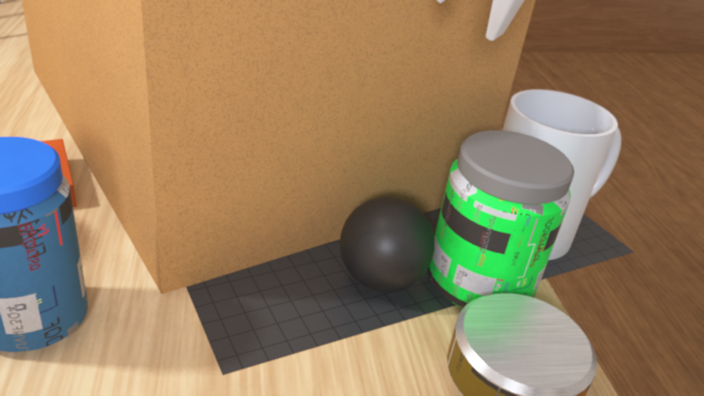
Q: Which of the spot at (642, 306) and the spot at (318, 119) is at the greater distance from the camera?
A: the spot at (642, 306)
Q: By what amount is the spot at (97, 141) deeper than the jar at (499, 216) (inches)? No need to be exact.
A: about 4 in
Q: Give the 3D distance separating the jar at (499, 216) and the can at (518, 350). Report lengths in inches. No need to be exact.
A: about 3 in
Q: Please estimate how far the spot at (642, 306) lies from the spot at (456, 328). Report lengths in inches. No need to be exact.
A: about 62 in
